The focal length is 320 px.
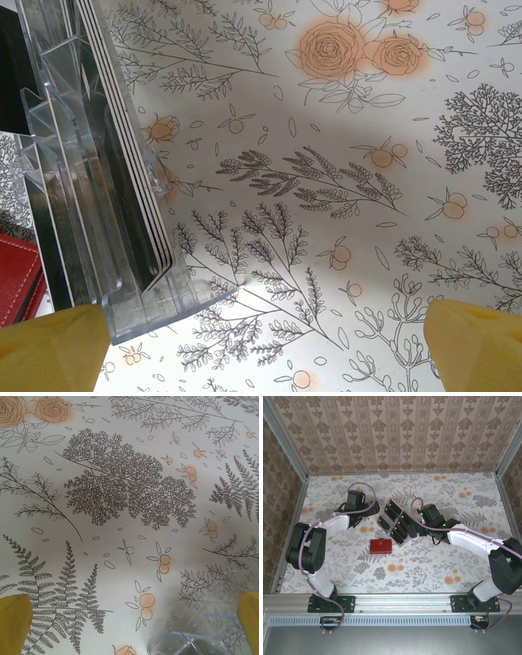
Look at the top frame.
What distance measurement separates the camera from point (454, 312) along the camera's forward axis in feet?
0.264

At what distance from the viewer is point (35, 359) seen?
6.6 cm

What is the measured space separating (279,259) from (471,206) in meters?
0.110

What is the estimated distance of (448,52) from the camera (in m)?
0.192

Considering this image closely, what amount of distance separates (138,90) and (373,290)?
19.2 centimetres

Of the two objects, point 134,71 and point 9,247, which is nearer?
point 9,247

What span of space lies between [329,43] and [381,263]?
14.0 cm

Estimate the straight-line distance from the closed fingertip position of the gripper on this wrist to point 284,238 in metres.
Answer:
0.091

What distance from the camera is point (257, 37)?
209 mm

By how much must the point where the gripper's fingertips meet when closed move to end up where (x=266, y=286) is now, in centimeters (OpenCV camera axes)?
(0.0, 1.6, 8.5)

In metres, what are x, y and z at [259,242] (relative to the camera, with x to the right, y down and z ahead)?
(-0.002, 0.027, 0.184)

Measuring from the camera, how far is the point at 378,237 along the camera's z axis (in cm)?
17.7

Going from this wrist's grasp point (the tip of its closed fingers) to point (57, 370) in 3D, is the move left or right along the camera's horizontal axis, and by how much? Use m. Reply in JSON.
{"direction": "left", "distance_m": 0.048}

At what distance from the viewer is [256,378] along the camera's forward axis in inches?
6.69

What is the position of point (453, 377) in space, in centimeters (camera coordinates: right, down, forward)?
(5.0, 4.7, 8.2)

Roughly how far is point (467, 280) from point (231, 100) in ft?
0.559

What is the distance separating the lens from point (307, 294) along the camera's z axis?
6.92 inches

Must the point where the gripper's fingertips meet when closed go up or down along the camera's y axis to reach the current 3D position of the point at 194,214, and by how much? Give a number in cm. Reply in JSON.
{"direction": "up", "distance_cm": 2.4}

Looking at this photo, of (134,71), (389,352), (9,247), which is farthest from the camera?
(134,71)

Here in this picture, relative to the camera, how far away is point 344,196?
184 mm

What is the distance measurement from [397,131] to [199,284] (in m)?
0.146

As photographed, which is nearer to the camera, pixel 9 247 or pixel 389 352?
pixel 389 352

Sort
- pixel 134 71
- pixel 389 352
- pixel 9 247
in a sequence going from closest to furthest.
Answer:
pixel 389 352 < pixel 9 247 < pixel 134 71

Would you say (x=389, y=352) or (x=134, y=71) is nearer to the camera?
(x=389, y=352)

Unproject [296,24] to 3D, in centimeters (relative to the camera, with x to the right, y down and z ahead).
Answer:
(2.2, -11.2, 20.8)

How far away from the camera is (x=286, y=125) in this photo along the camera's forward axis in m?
0.196

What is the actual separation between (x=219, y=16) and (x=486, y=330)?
22.5cm
